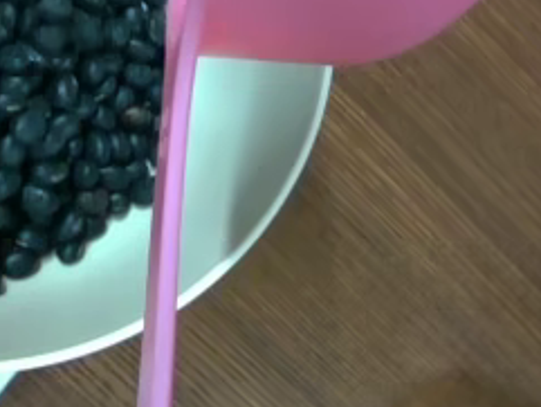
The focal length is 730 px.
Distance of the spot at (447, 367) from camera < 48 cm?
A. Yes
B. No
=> A. Yes
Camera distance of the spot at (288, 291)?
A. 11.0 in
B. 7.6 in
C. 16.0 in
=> A. 11.0 in
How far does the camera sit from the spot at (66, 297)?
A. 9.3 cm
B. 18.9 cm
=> B. 18.9 cm
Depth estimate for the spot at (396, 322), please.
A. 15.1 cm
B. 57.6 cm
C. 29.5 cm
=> C. 29.5 cm
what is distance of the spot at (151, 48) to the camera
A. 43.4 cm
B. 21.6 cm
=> B. 21.6 cm
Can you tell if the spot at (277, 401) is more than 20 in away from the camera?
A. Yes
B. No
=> B. No
